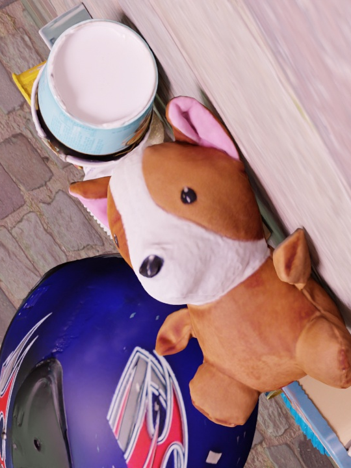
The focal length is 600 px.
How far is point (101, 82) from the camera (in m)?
0.420
